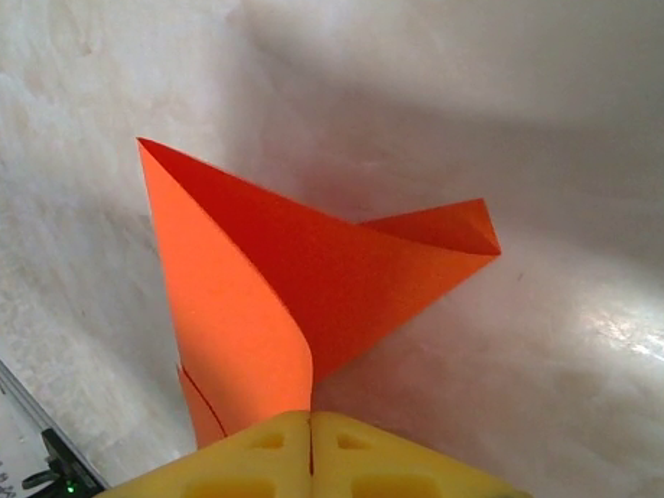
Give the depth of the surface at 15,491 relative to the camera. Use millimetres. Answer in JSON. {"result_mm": 799}
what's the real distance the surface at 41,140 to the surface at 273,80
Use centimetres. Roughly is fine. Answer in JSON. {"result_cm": 19}
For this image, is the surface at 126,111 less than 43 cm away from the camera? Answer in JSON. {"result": true}
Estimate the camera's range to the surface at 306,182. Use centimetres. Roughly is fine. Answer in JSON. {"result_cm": 15}
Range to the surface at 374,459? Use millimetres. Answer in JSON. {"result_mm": 75}
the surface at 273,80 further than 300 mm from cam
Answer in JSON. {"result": false}
